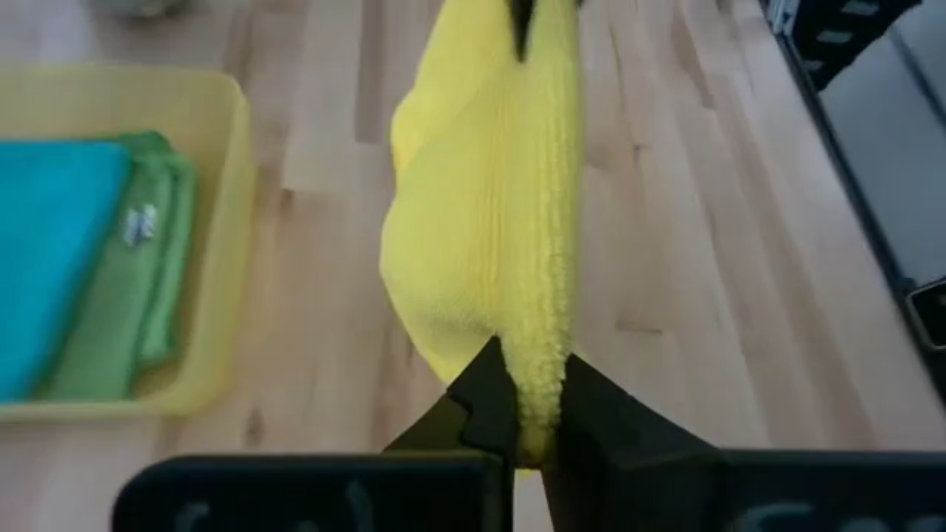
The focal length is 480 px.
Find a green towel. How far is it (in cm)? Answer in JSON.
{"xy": [120, 340], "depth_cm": 24.3}
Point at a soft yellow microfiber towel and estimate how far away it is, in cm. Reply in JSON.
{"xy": [481, 223], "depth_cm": 11.6}
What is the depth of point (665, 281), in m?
0.330
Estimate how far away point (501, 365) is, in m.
0.086
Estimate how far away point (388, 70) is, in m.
0.368
